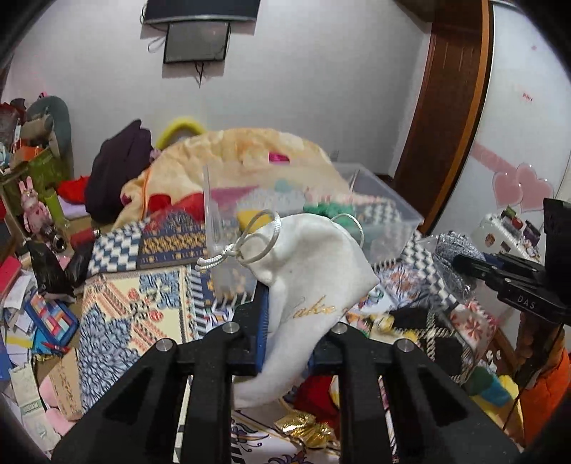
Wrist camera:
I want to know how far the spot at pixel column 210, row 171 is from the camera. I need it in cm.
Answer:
27.7 cm.
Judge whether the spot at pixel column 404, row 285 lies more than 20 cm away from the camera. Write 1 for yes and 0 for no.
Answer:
1
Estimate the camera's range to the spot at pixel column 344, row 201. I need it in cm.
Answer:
37.2 cm.
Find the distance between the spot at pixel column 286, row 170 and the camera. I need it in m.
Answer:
0.317 m.
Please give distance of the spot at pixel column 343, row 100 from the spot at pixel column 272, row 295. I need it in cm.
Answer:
191.9 cm.
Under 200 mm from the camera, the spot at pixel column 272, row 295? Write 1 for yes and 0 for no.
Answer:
1
